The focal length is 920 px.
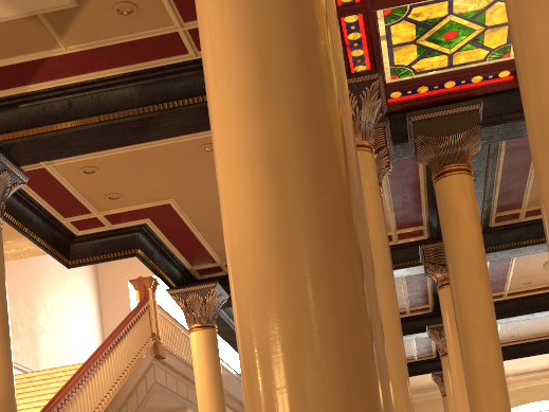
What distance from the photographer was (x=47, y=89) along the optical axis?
7992mm

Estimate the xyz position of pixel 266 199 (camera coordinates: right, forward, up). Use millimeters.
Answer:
(-22, 2355, 13)

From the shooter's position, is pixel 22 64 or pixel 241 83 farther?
pixel 22 64

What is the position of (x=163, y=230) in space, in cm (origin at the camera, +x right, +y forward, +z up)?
(-128, 1099, -30)

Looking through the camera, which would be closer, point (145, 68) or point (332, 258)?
point (332, 258)

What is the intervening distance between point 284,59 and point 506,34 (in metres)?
5.89

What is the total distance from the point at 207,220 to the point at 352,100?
3619mm

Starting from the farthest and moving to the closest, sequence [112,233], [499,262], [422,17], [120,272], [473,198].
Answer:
[120,272] → [499,262] → [112,233] → [473,198] → [422,17]

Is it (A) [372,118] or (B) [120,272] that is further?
(B) [120,272]

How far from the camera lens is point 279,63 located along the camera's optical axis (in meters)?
2.48

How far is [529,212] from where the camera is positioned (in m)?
11.9

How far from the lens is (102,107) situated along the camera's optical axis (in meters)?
8.00

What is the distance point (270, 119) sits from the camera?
2427mm

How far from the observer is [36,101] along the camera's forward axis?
804 cm

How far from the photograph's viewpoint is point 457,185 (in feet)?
27.0

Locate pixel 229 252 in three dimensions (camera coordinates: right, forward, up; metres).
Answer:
(-0.12, 2.42, -0.12)

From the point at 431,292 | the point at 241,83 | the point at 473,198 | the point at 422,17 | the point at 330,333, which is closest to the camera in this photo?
the point at 330,333

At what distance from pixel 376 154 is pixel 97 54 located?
95.6 inches

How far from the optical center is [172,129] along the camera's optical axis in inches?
323

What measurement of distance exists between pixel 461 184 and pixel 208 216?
11.5 ft

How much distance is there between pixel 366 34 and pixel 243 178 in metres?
5.52

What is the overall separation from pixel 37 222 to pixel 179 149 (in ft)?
6.32

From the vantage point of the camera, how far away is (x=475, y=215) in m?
8.17
